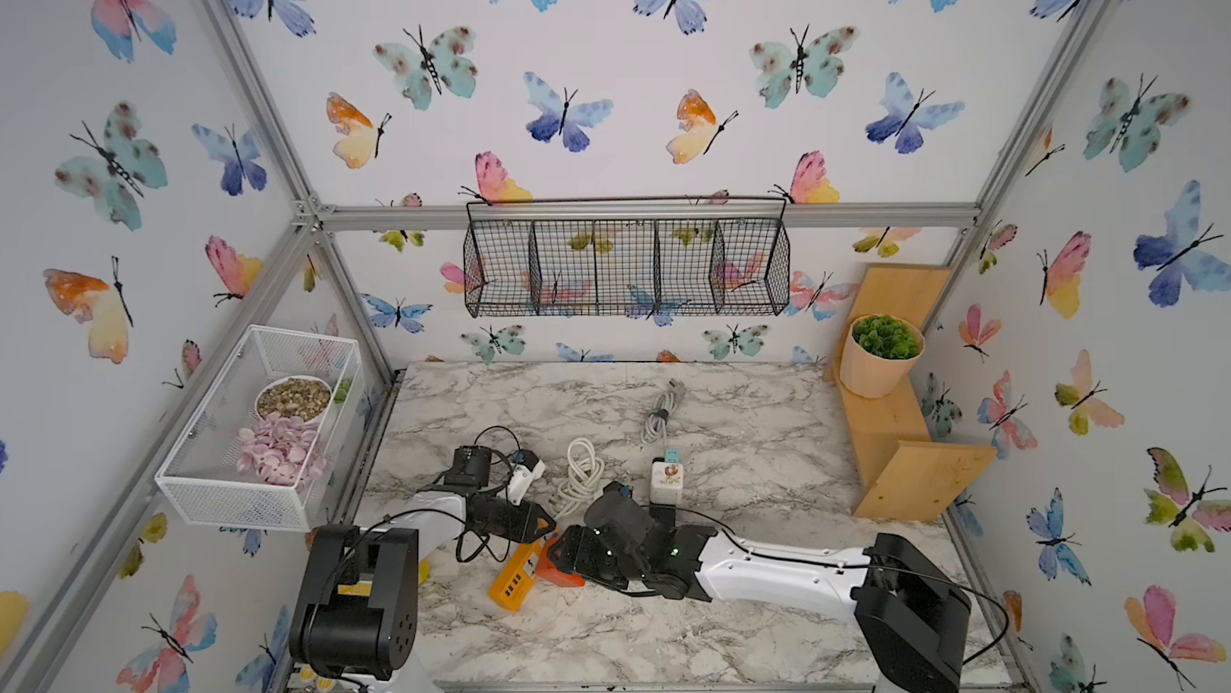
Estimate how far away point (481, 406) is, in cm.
117.2
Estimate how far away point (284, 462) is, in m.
0.631
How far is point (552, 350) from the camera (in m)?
1.250
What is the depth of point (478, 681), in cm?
82.6
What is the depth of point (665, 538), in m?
0.666
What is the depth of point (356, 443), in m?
1.168
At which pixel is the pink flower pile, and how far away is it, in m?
(280, 450), 0.629 m
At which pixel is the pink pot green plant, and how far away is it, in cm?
(880, 354), 101.1 cm
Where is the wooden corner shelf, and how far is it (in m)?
(908, 474), 0.891 m
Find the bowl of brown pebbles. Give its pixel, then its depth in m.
(292, 396), 0.713 m
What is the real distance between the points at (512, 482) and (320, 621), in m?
0.410
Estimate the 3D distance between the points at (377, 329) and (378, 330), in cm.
0.5
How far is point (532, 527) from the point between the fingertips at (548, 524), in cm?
8.2
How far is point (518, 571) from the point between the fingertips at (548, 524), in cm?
10.7
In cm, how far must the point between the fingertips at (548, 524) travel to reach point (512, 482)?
12.7
